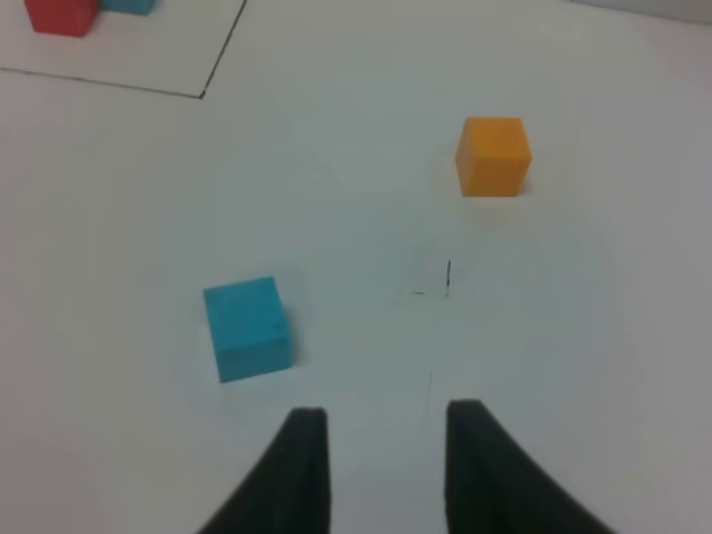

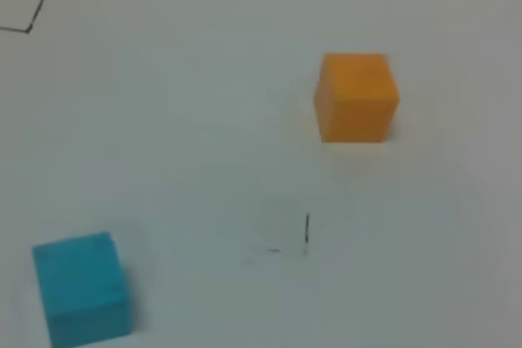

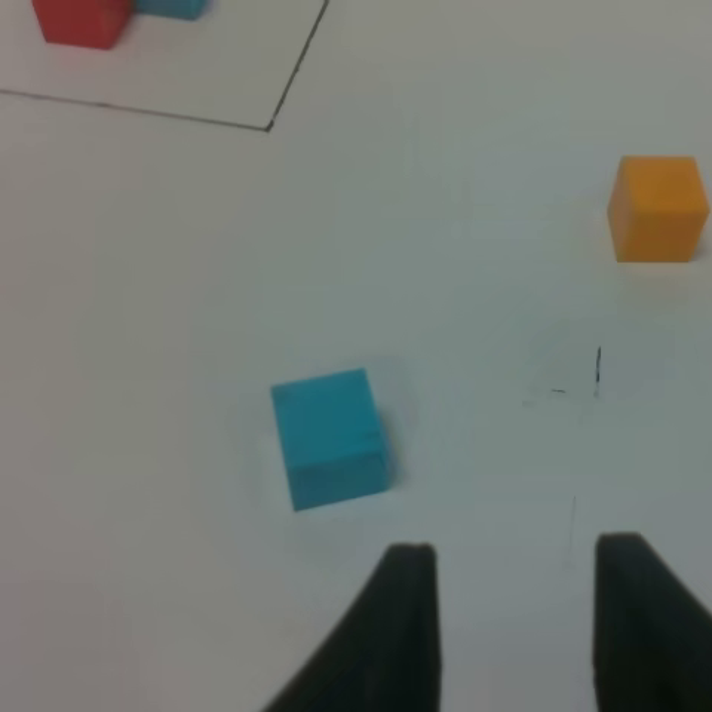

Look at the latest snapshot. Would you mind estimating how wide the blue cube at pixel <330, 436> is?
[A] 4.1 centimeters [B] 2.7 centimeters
[A] 4.1 centimeters

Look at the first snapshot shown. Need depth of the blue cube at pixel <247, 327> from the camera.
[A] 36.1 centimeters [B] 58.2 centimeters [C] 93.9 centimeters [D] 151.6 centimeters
[A] 36.1 centimeters

